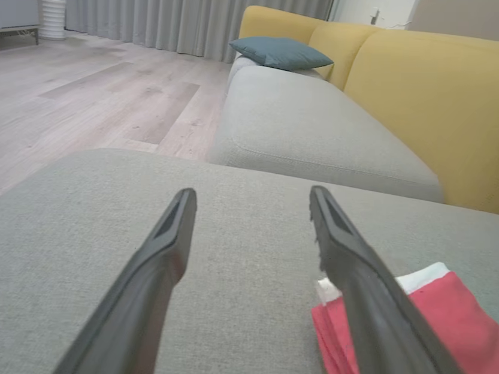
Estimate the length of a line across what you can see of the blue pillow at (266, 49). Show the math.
True size ≈ 63.9 cm
Edge pixels: (231, 42), (331, 64)
Apparent size = √((331 - 231)² + (64 - 42)²) = 102 px
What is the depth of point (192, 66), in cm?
297.8
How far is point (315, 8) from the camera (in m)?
3.369
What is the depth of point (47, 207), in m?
0.312
